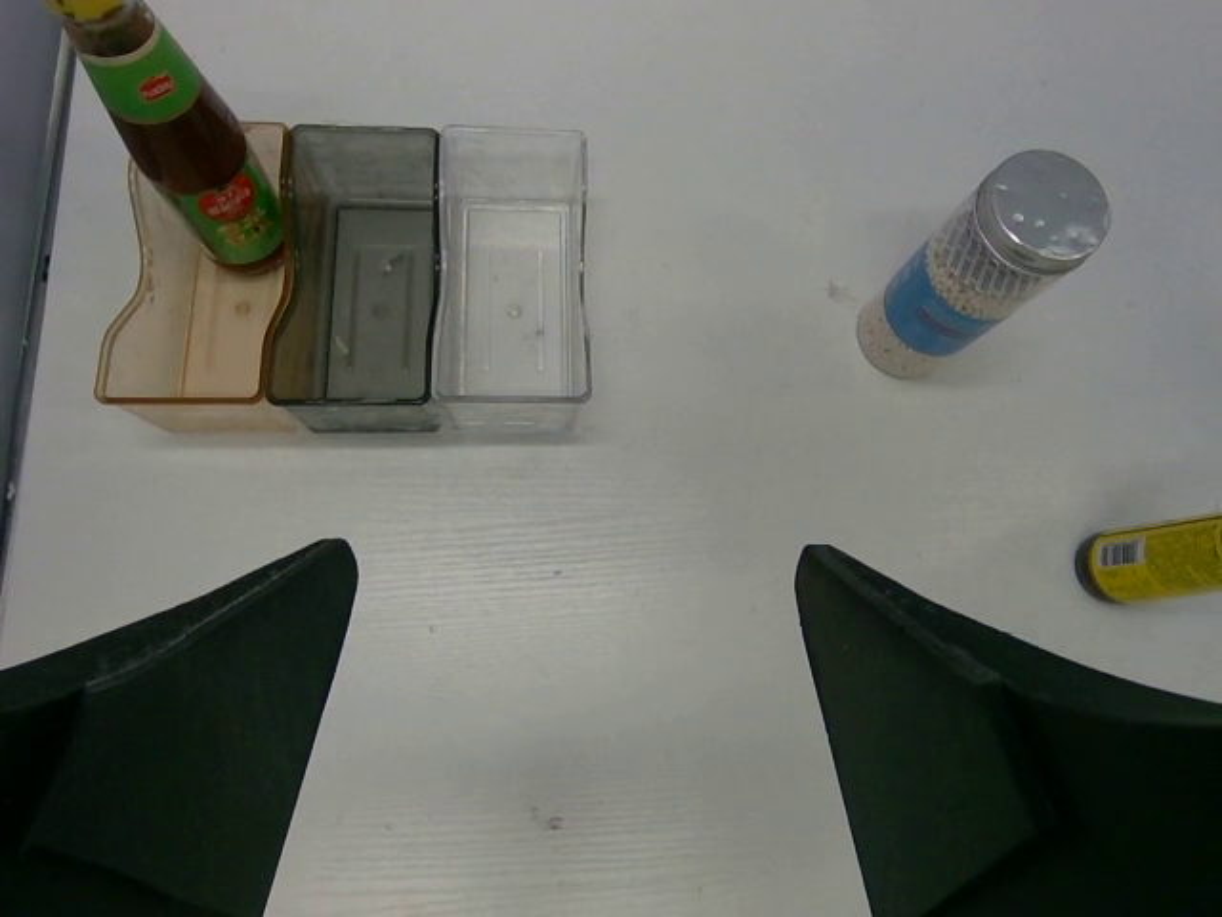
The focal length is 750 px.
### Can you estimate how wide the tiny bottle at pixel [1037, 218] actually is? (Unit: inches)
2.1 in.

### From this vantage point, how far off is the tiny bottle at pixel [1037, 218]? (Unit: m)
0.325 m.

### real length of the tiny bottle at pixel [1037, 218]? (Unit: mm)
150 mm.

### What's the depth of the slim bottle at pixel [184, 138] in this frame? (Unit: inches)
13.1 in.

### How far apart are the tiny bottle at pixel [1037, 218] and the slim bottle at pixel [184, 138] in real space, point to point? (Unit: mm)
382 mm.

